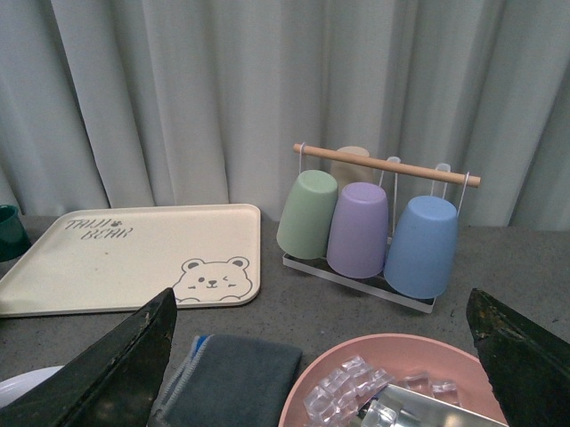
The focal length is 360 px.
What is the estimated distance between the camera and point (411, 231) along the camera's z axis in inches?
15.45

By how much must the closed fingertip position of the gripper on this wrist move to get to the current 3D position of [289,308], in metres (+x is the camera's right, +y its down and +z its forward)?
(-0.003, 0.100, 0.379)

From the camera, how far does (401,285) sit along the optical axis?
16.78 inches

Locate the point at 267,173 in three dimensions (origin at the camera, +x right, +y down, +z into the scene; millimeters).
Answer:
(-32, -81, 640)

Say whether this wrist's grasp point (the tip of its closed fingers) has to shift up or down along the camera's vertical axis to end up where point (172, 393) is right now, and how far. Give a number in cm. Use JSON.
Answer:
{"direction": "down", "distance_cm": 15.9}

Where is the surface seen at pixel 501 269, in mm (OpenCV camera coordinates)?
(339, 82, 551)

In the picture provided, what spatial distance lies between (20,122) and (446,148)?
2.331ft

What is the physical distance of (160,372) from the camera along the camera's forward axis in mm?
90

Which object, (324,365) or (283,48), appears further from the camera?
(283,48)

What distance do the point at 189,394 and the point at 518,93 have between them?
630 mm

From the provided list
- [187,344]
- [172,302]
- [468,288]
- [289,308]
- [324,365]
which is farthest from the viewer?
[468,288]

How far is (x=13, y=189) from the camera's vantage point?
672 millimetres

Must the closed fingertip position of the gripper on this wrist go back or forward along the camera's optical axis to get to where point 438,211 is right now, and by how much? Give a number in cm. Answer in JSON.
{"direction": "forward", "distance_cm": 28.4}

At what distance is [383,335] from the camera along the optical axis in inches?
12.44

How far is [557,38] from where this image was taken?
49.8 centimetres

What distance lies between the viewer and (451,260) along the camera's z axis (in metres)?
0.402

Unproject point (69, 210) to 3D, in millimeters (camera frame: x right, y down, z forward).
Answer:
(-423, -15, 690)

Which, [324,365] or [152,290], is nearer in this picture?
[324,365]

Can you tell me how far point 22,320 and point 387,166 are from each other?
526 millimetres

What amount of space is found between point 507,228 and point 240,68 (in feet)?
1.833

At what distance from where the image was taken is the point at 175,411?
0.345 metres

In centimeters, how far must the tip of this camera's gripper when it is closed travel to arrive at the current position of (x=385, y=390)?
23.5

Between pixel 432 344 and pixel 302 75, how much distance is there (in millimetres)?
420

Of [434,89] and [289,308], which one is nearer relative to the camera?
[289,308]

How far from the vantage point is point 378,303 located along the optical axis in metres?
0.487

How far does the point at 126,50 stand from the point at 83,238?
0.326 metres

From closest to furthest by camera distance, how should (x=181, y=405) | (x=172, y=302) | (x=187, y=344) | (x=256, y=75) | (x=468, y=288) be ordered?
1. (x=172, y=302)
2. (x=181, y=405)
3. (x=187, y=344)
4. (x=468, y=288)
5. (x=256, y=75)
